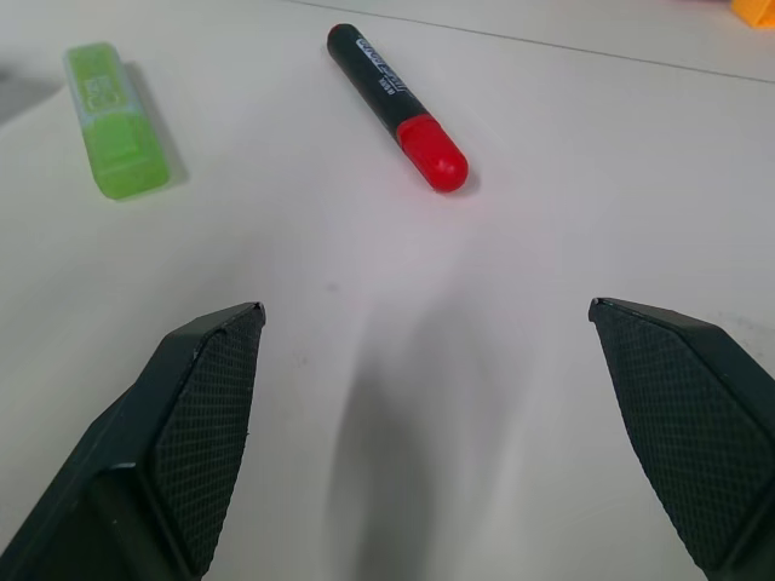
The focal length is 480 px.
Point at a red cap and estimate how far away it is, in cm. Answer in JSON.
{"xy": [424, 139], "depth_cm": 18.3}
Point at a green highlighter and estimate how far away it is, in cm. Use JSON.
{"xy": [125, 151], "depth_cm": 18.4}
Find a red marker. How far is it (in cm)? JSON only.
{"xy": [402, 114], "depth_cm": 19.2}
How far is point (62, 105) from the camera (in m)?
0.221
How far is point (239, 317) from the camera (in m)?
0.088
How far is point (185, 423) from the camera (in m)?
0.064
